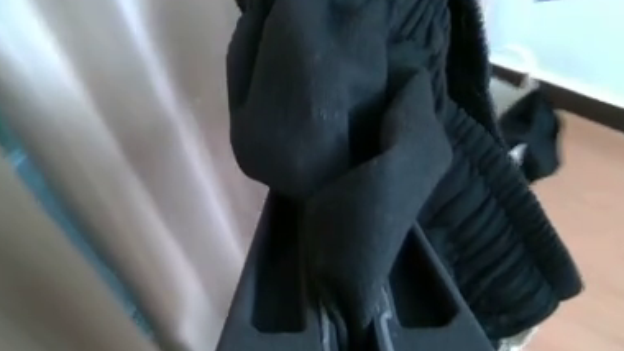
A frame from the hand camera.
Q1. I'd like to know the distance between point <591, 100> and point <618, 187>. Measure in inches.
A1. About 12.6 in apart.

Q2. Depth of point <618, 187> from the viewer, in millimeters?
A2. Around 1596 mm.

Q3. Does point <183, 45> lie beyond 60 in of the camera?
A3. No

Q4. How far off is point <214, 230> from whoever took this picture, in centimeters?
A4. Looks like 108.8 cm.

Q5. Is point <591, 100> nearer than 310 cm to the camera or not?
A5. Yes

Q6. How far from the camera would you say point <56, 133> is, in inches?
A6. Somewhere near 29.6 in.

